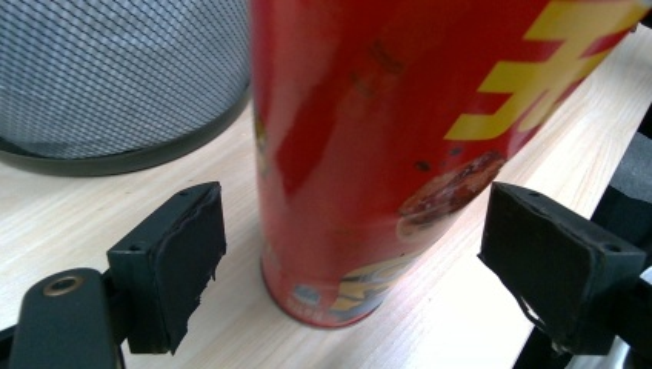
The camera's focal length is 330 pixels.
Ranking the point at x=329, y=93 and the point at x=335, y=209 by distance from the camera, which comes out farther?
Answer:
point at x=335, y=209
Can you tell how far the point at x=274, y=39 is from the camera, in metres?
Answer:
0.063
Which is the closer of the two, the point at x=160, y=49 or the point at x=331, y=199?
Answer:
point at x=331, y=199
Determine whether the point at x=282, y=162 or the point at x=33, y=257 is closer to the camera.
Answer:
point at x=282, y=162
